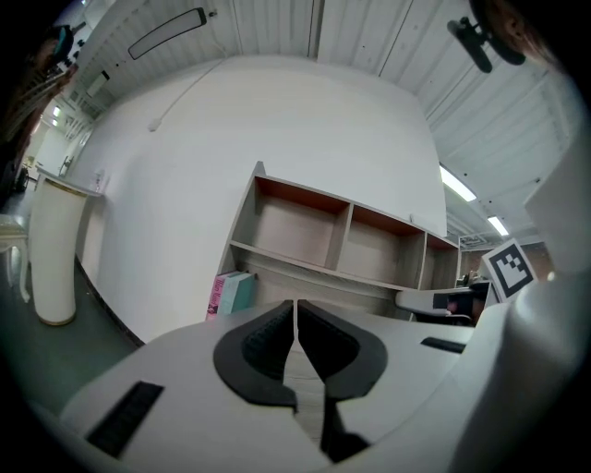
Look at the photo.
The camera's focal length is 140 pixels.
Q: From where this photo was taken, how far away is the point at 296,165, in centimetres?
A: around 56.2 cm
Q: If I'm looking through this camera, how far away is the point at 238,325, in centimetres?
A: around 6.6 cm
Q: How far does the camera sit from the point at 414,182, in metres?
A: around 0.595 m
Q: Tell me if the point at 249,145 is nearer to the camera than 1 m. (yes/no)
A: yes
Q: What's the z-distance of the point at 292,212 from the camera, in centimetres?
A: around 52.4 cm
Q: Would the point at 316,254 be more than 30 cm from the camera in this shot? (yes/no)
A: yes
